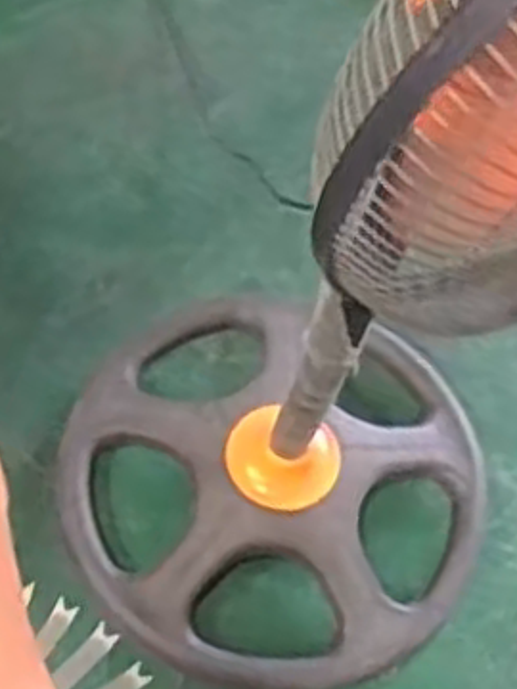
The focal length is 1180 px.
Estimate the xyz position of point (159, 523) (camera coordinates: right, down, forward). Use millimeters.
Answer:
(-114, 207, 1351)

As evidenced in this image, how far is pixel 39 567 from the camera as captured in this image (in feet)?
4.72

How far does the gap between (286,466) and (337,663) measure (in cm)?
22.9

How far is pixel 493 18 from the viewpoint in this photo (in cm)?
42.0

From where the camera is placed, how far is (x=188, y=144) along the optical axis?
1.56 meters

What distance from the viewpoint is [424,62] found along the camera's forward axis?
44.1cm

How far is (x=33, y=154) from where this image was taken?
1586mm

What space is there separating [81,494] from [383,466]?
13.92 inches

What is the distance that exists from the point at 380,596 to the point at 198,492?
9.34 inches

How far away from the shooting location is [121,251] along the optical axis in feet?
5.04

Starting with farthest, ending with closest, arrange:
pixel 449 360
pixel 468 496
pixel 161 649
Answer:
pixel 449 360, pixel 468 496, pixel 161 649

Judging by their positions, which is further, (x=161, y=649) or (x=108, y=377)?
(x=108, y=377)

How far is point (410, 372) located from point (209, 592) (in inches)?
15.75

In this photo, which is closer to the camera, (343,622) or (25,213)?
(343,622)

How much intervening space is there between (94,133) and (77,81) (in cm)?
8.6

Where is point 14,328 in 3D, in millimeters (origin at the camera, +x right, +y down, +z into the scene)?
(-313, -20, 1518)

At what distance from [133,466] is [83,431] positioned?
73 millimetres

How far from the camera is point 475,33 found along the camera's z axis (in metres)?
0.42

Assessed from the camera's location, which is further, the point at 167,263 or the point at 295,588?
the point at 167,263

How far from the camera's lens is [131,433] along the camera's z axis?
1371mm

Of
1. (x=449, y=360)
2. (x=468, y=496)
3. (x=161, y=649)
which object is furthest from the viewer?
(x=449, y=360)

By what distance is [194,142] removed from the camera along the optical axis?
1.56m

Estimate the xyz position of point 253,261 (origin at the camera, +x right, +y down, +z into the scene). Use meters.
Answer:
(-0.007, -0.102, 1.508)
